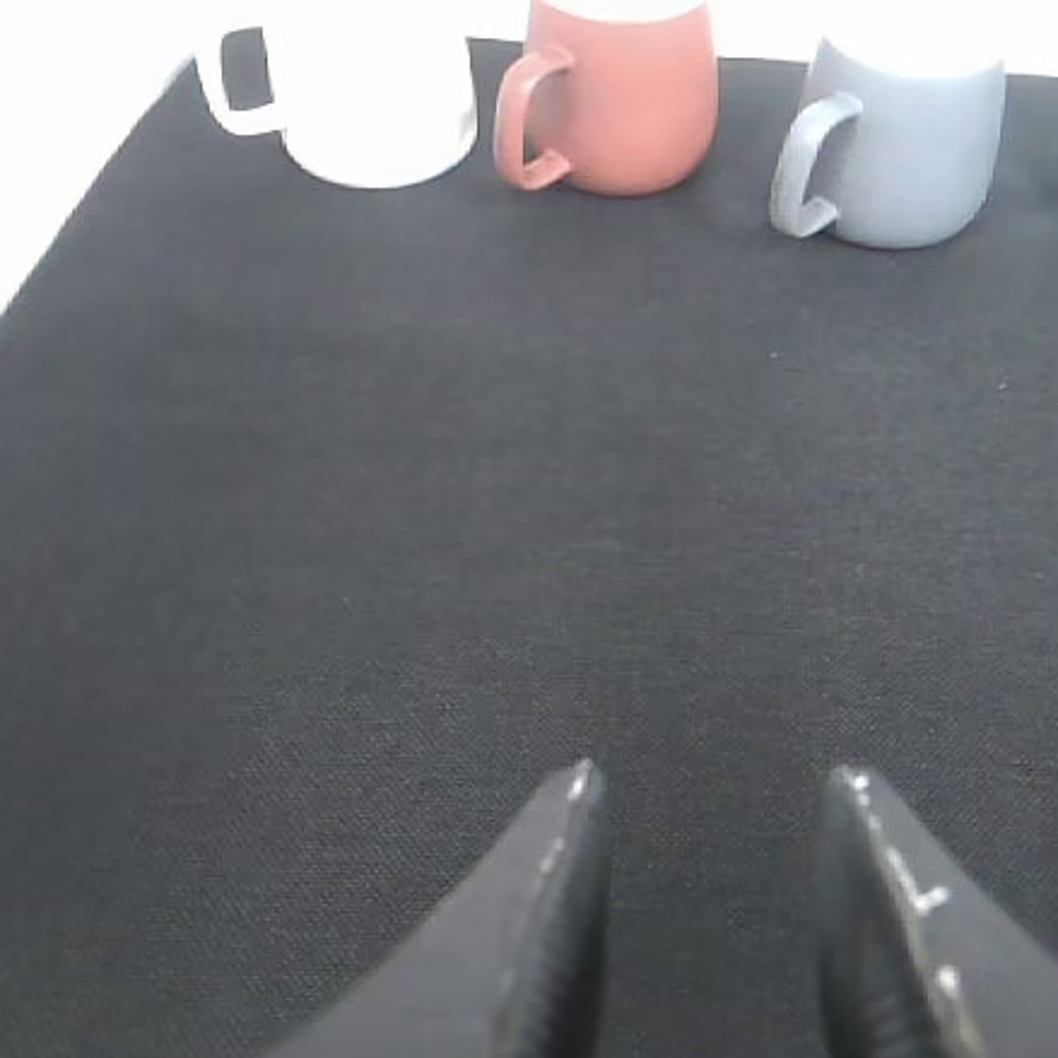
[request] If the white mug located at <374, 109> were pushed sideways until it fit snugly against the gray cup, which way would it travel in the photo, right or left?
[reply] right
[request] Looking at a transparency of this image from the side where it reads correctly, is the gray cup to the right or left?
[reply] right
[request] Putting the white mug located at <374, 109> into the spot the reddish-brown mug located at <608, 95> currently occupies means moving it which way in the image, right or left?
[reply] right
